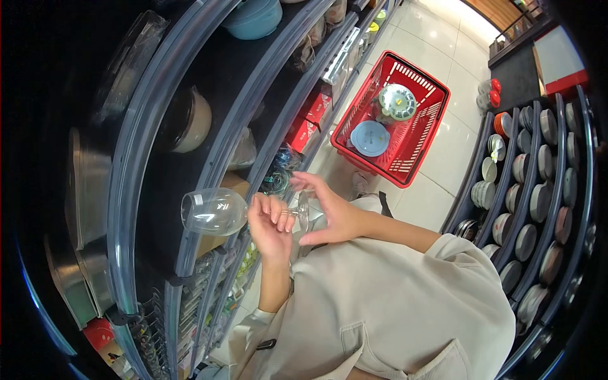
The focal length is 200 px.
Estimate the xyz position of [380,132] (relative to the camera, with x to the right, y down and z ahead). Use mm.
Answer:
(285, -242, 743)

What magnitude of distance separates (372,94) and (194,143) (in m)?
0.754

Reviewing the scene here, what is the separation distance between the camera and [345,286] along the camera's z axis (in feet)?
0.804

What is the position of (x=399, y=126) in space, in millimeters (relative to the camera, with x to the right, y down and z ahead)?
(433, -323, 857)

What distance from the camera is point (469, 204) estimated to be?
103.4 cm

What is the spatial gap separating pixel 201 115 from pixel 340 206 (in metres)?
0.333

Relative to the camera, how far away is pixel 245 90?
377 mm

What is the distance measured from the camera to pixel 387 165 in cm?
83.5

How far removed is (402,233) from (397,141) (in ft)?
2.103

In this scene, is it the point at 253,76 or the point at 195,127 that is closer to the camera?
the point at 195,127

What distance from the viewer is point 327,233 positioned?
303 mm

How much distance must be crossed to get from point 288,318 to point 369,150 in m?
0.683

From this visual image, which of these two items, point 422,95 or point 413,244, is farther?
point 422,95

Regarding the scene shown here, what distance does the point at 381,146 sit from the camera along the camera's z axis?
2.494 feet

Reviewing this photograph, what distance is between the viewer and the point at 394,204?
129.3 centimetres

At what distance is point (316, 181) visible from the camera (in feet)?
0.990

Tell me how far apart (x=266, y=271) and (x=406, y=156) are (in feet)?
2.142

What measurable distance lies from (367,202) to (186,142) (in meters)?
0.458

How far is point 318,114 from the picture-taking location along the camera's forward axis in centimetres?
96.2

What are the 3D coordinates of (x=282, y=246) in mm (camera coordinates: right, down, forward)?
(-49, 91, 310)

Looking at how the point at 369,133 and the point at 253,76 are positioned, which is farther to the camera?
the point at 369,133

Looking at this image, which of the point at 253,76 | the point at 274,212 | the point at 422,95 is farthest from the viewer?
the point at 422,95

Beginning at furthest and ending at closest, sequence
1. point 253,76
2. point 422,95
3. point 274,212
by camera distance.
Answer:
1. point 422,95
2. point 253,76
3. point 274,212
